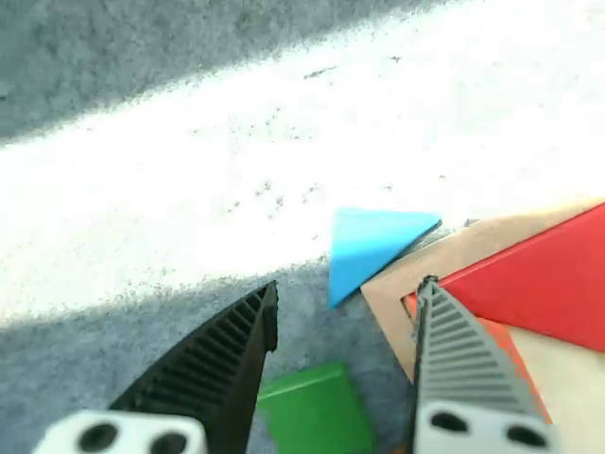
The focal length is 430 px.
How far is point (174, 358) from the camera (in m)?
0.093
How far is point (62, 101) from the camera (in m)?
0.145
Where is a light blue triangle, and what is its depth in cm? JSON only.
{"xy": [369, 238], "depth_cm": 13.9}
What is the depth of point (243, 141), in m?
0.143
